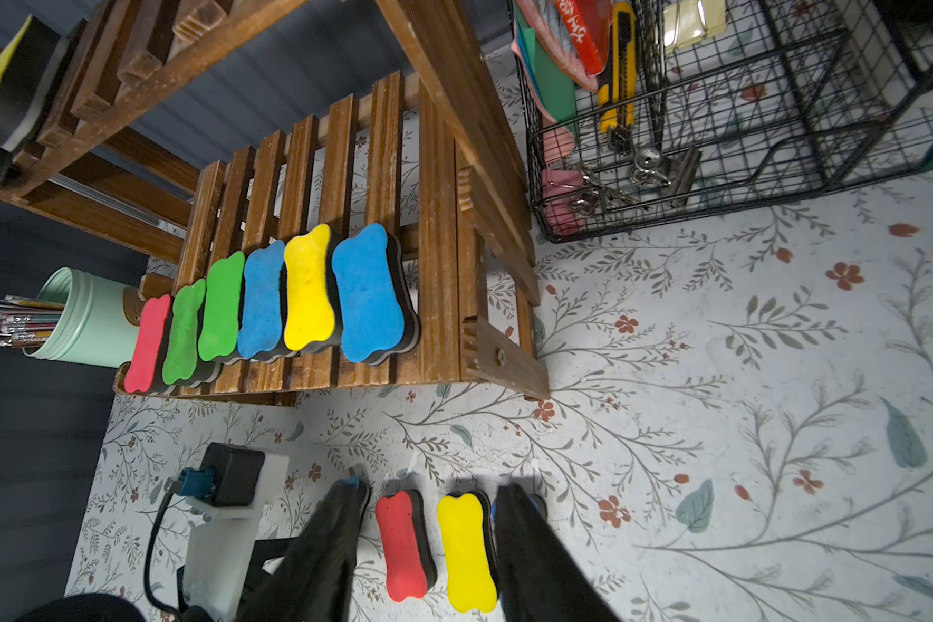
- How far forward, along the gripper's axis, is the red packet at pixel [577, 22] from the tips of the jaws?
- 28.9 cm
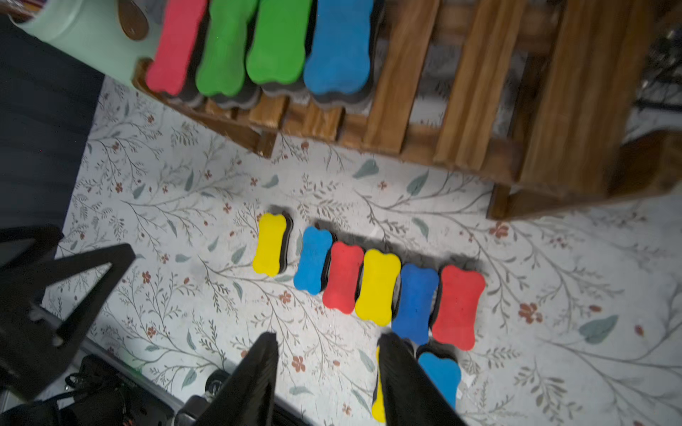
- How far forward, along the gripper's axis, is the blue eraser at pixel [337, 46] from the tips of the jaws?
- 9.3 cm
